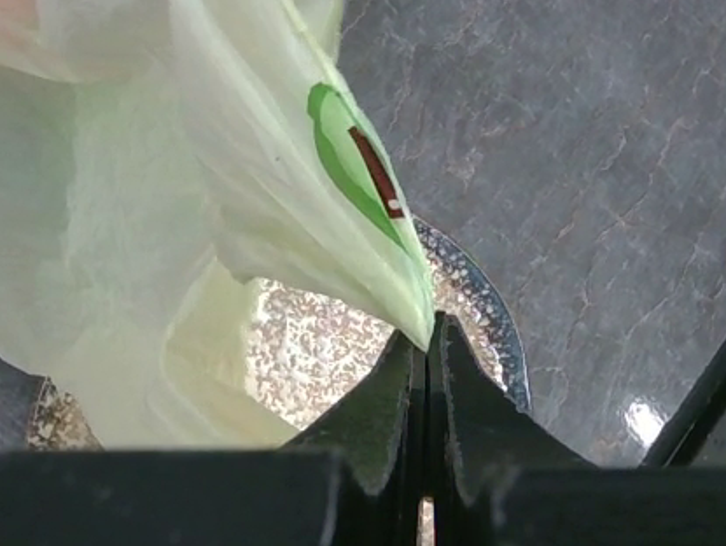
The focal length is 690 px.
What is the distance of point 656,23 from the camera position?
1.701ft

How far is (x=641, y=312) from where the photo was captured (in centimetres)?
48.9

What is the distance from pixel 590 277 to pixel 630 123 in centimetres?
12.7

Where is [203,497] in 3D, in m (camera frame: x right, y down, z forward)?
(-0.007, 0.011, 0.034)

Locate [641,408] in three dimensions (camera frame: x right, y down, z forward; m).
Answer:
(0.202, 0.099, 0.482)

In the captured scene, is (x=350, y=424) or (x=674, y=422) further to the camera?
(x=674, y=422)

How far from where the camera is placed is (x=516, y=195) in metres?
0.45

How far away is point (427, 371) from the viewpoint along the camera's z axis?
110mm

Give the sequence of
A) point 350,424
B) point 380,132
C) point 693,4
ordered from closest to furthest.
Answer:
point 350,424, point 380,132, point 693,4

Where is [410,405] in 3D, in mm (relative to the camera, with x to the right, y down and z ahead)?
(7, 19, 98)

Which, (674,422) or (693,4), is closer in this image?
(674,422)

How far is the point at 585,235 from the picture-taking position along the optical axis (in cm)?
47.4

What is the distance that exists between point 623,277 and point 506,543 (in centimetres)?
48.8

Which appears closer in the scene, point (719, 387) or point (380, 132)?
point (380, 132)

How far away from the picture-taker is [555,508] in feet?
0.10

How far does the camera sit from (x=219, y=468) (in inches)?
1.38

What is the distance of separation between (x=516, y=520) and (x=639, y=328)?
496mm

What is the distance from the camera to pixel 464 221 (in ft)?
1.43

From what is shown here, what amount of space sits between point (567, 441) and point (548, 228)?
14.5 centimetres

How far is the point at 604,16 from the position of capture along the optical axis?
496 mm

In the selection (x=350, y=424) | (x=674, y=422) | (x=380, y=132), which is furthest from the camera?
(x=674, y=422)

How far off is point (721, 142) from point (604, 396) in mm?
245

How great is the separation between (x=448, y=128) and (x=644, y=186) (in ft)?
0.57
